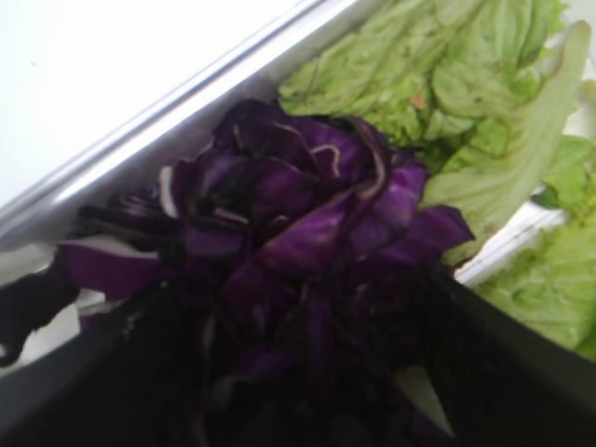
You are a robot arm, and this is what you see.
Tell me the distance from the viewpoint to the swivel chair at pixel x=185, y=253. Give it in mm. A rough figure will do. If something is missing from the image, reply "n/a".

n/a

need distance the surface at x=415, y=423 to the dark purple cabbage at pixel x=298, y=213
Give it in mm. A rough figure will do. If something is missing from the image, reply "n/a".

67 millimeters.

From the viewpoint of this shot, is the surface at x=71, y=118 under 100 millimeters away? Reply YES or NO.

NO.

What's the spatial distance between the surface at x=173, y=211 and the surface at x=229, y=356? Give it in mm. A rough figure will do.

41 millimeters.

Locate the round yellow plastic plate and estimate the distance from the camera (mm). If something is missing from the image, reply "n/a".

n/a

